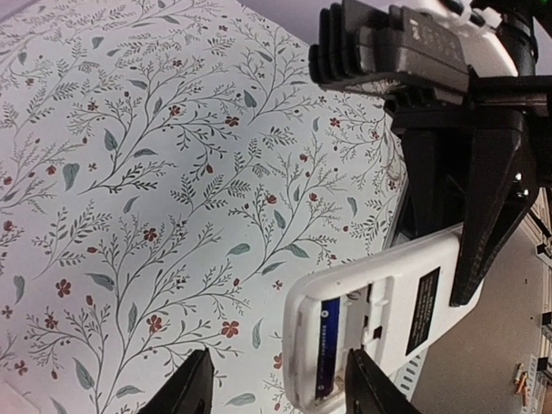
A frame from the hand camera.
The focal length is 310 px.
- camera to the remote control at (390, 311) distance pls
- roughly 97 mm
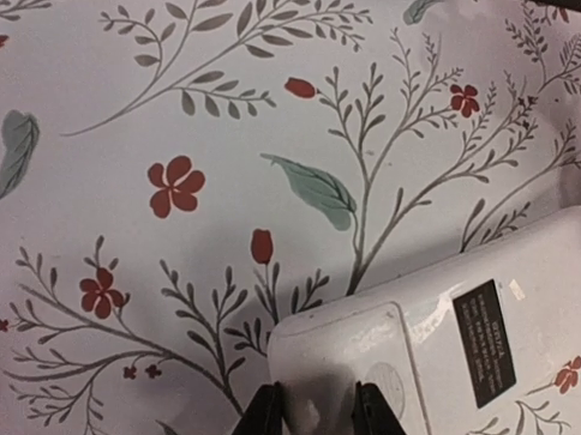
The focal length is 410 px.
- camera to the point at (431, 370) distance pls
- roughly 101 mm
